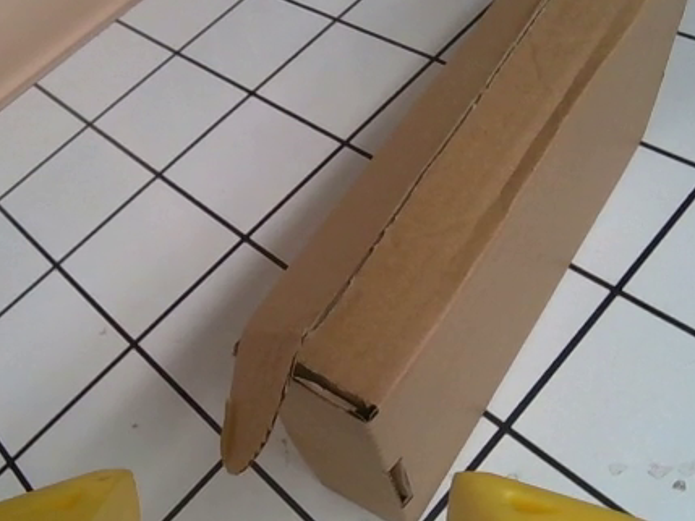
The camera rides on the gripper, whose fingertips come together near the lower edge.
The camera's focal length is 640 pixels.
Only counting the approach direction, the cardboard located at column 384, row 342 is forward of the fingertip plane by 0.092 m.
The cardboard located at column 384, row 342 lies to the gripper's right.
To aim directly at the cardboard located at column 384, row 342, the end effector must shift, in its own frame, down.
